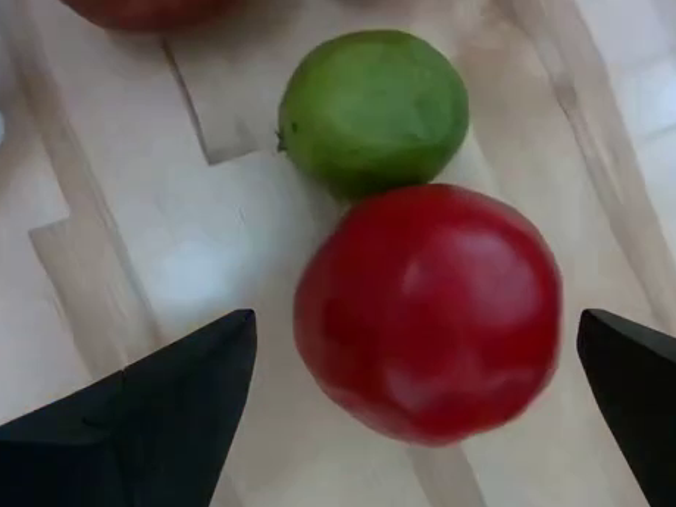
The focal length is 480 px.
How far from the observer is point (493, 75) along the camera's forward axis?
0.165 metres

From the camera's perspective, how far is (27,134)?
155mm

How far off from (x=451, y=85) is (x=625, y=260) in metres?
0.097

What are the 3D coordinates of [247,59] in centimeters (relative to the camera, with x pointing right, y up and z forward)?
(-2.9, 6.4, 16.0)

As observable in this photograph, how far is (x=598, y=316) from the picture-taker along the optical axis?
0.096m

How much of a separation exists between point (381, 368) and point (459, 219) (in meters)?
0.036

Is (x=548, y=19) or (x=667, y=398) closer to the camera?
(x=667, y=398)

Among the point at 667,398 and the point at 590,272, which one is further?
the point at 590,272

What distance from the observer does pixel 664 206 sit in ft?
0.547

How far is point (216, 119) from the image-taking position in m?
0.159

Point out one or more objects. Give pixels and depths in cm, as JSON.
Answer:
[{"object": "lime", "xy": [374, 112], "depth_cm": 11.9}, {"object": "red apple", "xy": [428, 310], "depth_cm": 9.8}]

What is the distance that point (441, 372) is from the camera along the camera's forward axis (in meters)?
0.098

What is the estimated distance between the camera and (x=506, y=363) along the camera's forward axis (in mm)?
98

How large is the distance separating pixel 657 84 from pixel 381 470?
0.173m

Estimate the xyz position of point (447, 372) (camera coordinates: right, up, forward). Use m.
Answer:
(0.023, -0.025, 0.097)

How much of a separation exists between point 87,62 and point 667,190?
205mm

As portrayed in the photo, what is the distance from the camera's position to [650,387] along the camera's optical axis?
0.078 m

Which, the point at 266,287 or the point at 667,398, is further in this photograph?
the point at 266,287
